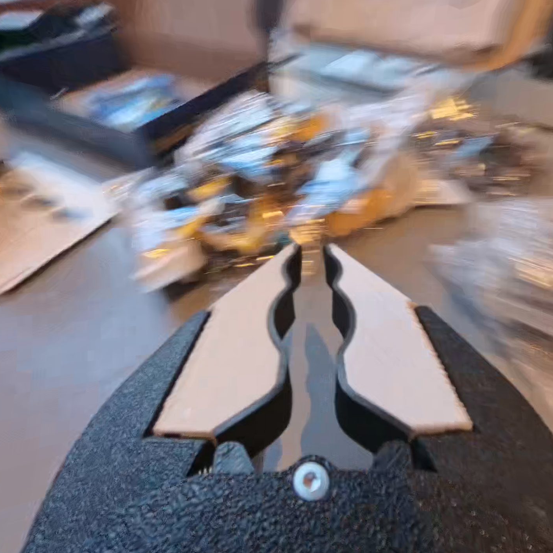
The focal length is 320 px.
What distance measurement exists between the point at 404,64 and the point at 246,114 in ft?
1.289

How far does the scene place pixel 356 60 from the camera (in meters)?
0.550

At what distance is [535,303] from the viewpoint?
0.153m

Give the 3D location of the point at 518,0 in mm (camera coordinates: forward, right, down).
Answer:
(323, 272, -309)

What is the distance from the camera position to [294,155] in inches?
10.08

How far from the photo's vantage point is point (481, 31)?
1.127ft

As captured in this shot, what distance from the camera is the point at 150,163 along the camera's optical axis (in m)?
0.341

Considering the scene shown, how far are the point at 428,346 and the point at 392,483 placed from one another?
39mm

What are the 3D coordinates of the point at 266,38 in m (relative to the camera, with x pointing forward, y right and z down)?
(0.423, -0.008, -0.314)

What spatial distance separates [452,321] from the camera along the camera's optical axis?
0.212 meters

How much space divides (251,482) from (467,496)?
35 mm

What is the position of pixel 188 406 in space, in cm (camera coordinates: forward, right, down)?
(7.0, -1.8, 2.8)

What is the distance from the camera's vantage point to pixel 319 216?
0.232 m

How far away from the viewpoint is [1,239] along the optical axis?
31.5cm

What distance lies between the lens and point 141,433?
0.066 metres
